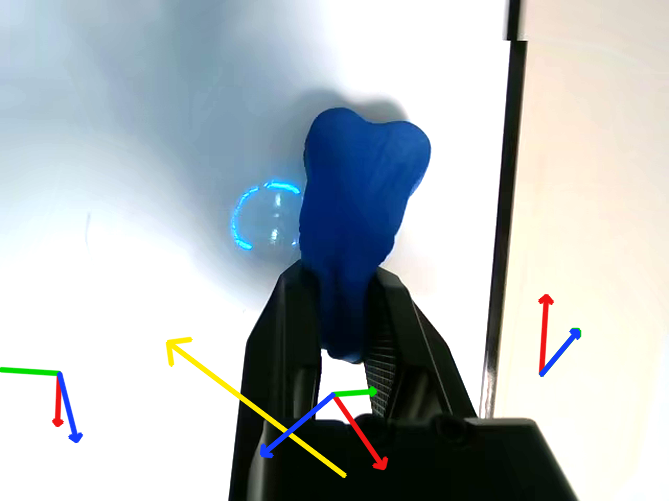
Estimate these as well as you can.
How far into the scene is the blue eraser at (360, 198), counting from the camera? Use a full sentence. In this image, the depth of the blue eraser at (360, 198) is roughly 0.119 metres.
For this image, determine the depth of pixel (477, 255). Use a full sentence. Measured from the camera, pixel (477, 255) is 0.181 metres away.
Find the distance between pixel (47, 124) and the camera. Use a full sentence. Looking through the camera, pixel (47, 124) is about 0.137 metres away.
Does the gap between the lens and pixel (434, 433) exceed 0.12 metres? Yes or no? No.
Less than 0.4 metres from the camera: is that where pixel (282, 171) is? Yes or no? Yes.
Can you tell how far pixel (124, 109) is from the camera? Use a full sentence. The distance between the lens and pixel (124, 109) is 0.139 metres.
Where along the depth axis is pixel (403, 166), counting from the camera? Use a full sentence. The image puts pixel (403, 166) at a depth of 0.122 metres.
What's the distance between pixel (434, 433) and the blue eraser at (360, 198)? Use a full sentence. The distance separating pixel (434, 433) and the blue eraser at (360, 198) is roughly 0.070 metres.
